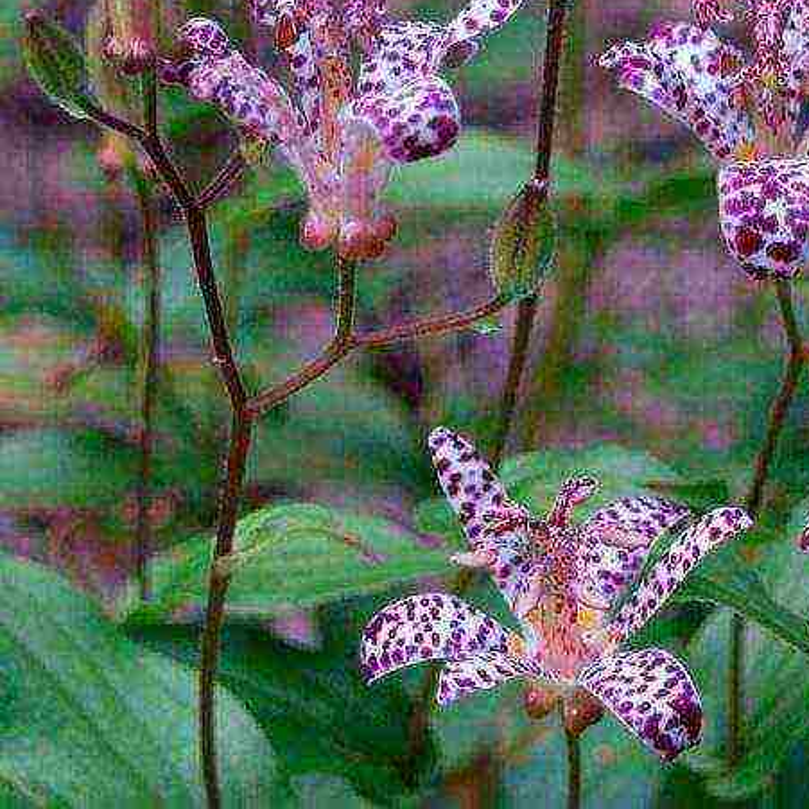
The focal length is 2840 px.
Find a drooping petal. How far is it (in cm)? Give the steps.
Position in the image: (487, 515)
Endpoints: (442, 427), (531, 601)
Span in pixels = sqrt((531 - 442)**2 + (601 - 427)**2) = 195 px
Real span ~ 2.3 cm
Distance = focal length * real span / span in pixels = 2840 * 2.3 / 195 = 33.5 cm
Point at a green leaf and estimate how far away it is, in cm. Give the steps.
Position in the image: (289, 565)
Endpoints: (124, 598), (443, 555)
Span in pixels = sqrt((443 - 124)**2 + (598 - 555)**2) = 322 px
Real span ~ 3.8 cm
Distance = focal length * real span / span in pixels = 2840 * 3.8 / 322 = 33.5 cm
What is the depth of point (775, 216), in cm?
31.3
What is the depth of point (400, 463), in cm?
45.5
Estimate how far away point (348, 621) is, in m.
0.385
